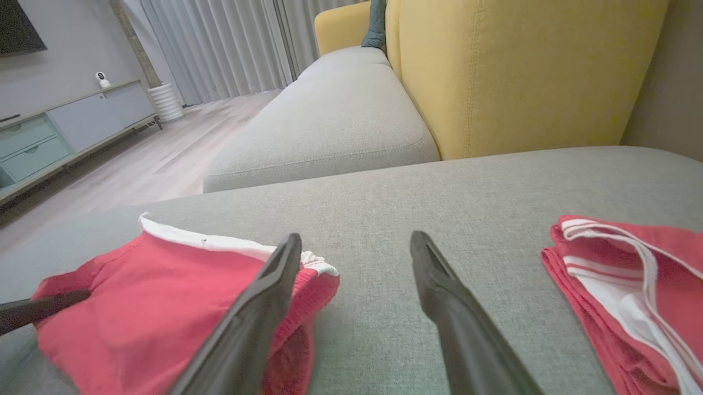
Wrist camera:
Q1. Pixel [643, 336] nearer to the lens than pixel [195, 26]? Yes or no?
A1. Yes

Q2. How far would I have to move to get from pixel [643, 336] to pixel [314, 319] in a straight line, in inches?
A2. About 7.8 inches

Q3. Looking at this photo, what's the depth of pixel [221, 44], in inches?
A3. About 127.5 inches

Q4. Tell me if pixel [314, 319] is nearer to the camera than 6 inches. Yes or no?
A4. No

